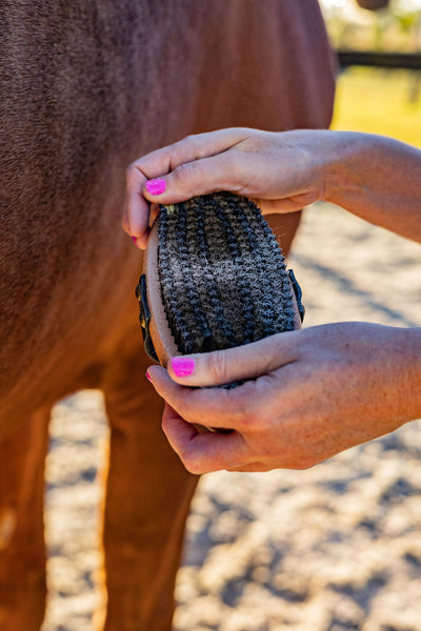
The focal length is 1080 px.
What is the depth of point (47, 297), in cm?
71.3
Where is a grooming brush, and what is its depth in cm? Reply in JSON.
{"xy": [214, 279], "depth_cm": 60.4}
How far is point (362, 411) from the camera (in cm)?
56.2
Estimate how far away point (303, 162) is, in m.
0.685
